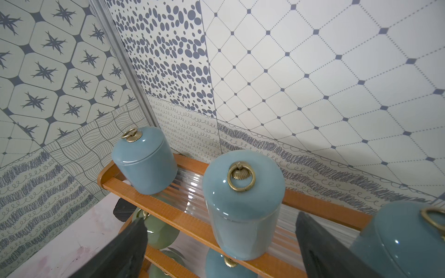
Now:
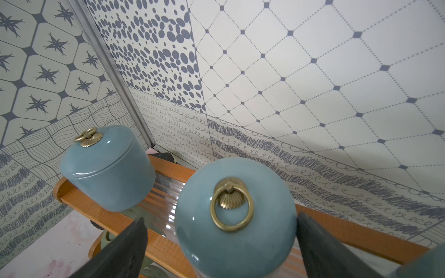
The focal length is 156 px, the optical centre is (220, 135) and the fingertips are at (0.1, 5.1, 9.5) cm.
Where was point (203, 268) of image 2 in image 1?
[223, 211]
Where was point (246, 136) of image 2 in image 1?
[252, 138]
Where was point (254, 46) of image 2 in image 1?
[259, 63]
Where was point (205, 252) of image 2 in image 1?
[224, 203]
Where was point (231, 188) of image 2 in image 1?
[240, 166]
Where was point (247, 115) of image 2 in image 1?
[252, 119]
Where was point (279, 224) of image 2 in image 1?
[272, 190]
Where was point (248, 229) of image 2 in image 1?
[252, 190]
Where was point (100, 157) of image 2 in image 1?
[140, 150]
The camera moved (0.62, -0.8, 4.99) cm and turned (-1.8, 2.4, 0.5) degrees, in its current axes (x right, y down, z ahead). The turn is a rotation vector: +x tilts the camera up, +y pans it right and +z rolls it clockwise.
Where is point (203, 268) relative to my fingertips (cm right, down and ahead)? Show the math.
Same point in image 1: (223, 211)
Lens distortion: small
Corrected for the turn = (223, 211) rotated by (1.8, -2.4, -0.5) degrees = (217, 205)
Shift in y = 205 − 268 = -63 px
Pixels from centre = 205 − 135 = 70 px
Depth = (focal length × move down − pixels from centre × move ahead) / shift = (156 × (-0.8) − 70 × 4.99) / (-63) = (-124.8 − 349.3) / (-63) = -474.1 / (-63) = 7.5 cm
Right of the camera ≈ -0.8 cm
Down from the camera ≈ 6.0 cm
Offset = (right, down, depth) − fingertips = (-0.8, 6.0, 7.5) − (0.1, 5.1, 9.5) = (-0.9, 0.9, -2.0) cm
Is that point where the fingertips would close? yes
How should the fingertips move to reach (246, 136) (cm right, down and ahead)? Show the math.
Same point in image 1: (252, 138)
Lens distortion: small
Corrected for the turn = (252, 138) rotated by (1.8, -2.4, -0.5) degrees = (245, 133)
Shift in y = 133 − 136 = -3 px, too small to triangulate
Depth ≈ 34.7 cm
Right of the camera = (x − centre x) × depth / focal length = (246 − 220) × 34.7 / 156 = 5.8 cm
Down from the camera = (y − centre y) × depth / focal length = (136 − 135) × 34.7 / 156 = 0.2 cm
Offset = (right, down, depth) − fingertips = (5.8, 0.2, 34.7) − (0.1, 5.1, 9.5) = (5.7, -4.9, 25.2) cm
Is that point where the fingertips would close? no
